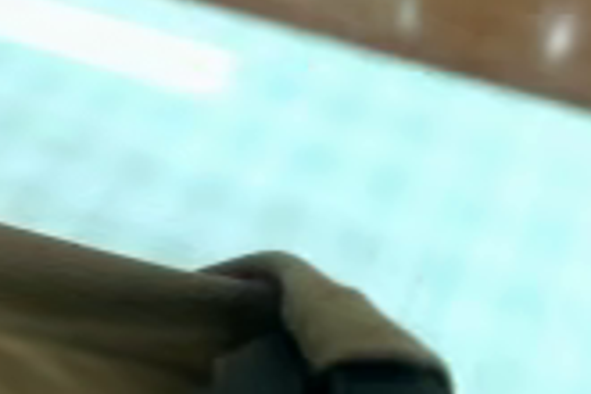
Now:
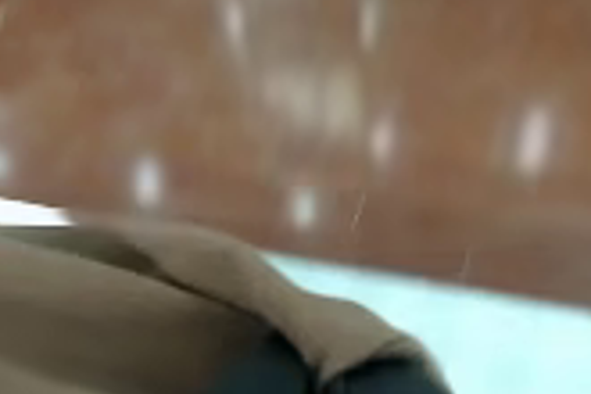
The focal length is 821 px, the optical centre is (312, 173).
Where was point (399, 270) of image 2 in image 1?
[460, 68]
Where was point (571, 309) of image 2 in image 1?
out of view
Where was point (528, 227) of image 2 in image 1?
[589, 42]
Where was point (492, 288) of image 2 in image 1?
[548, 94]
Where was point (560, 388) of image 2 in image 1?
out of view
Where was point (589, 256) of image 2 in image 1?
out of view
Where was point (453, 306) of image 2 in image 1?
[508, 106]
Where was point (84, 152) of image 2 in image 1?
out of view
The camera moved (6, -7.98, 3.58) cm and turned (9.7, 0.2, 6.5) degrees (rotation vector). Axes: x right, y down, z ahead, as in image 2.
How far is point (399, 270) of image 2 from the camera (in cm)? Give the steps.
In image 1: (460, 68)
Lens distortion: small
Without the rotation = (460, 68) rotated by (-9.7, -0.2, -6.5) degrees = (451, 192)
Disparity in y = 192 - 270 = -78 px
Pixels from centre = 192 - 173 = 19 px
Depth = (focal length * move down - pixels from centre * move ahead) / disparity = (821 * (-7.98) - 19 * 3.58) / (-78) = (-6551.58 - 68.02) / (-78) = -6619.6 / (-78) = 84.9 cm
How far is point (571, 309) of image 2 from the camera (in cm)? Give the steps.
In image 1: out of view, so can't triangulate
Depth by eye: about 79.7 cm
